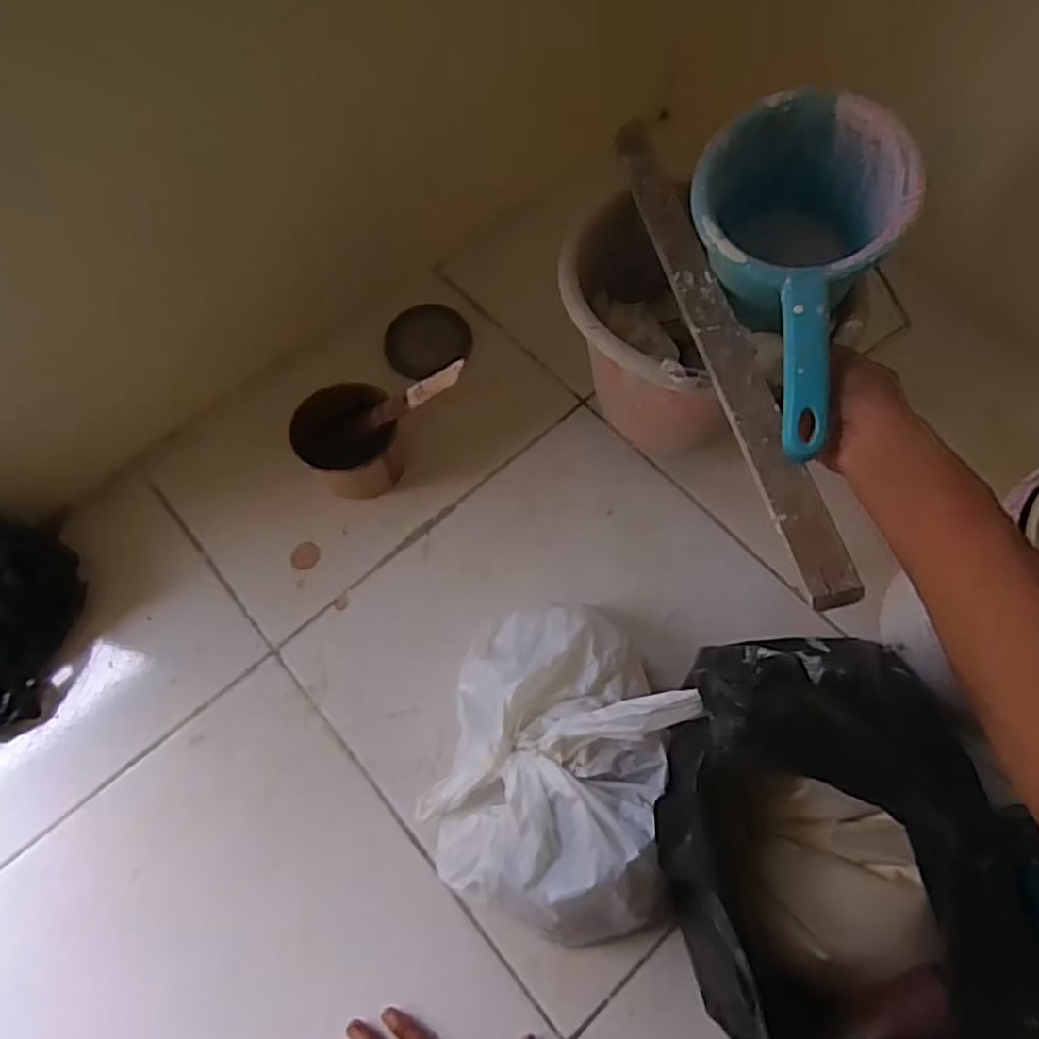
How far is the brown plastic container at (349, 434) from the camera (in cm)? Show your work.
Edge pixels: (288, 441), (403, 441)
True size: about 11.2 cm
Apparent size = 403 - 288 = 115 px
Focal length: about 670 px
Distance from the camera = focal length * true size / apparent size = 670 * 11.2 / 115 = 65.3 cm
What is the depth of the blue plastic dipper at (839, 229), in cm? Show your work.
Edge pixels: (907, 131), (782, 448)
True size: about 24.4 cm
Apparent size = sqrt((907 - 782)^2 + (448 - 131)^2) = 341 px
Distance from the camera = focal length * true size / apparent size = 670 * 24.4 / 341 = 47.9 cm
